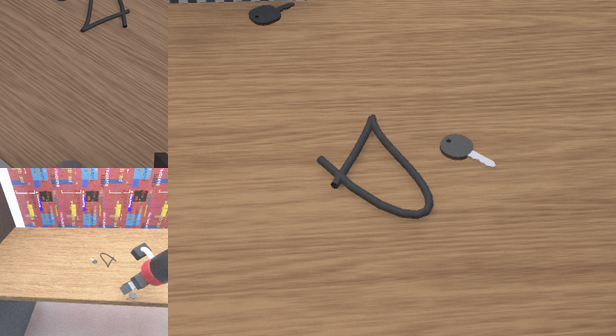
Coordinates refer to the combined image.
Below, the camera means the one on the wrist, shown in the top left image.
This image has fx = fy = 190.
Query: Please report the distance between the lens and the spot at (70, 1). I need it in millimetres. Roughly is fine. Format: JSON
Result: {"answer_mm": 281}
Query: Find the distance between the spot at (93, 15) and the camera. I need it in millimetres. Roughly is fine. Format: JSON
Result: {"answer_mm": 277}
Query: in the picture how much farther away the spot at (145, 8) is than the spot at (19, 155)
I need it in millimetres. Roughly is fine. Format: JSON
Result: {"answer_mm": 107}
